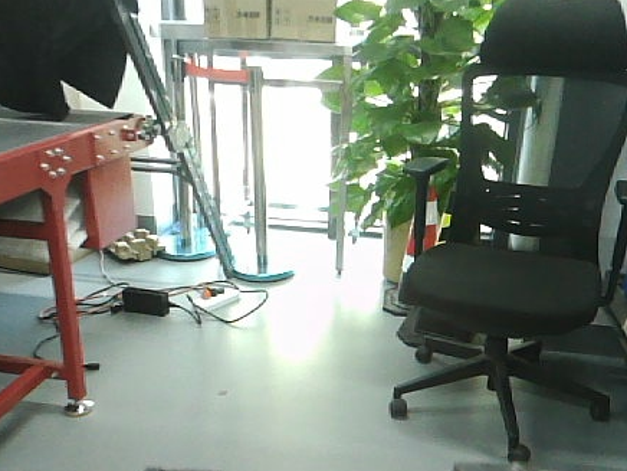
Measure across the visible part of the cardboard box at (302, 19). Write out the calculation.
Physical size ≈ 24.7 cm
Opposite edges: (271, 19), (335, 19)
Size in the image = 335 − 271 = 64 px
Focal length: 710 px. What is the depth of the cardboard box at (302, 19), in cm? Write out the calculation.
Depth = focal length × physical size ÷ size in the image = 710 × 24.7 ÷ 64 = 274.0 cm
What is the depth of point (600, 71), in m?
1.924
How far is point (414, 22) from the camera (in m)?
2.676
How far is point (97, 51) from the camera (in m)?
2.006
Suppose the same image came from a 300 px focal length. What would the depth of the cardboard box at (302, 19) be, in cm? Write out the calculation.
Depth = focal length × physical size ÷ size in the image = 300 × 24.7 ÷ 64 = 115.8 cm
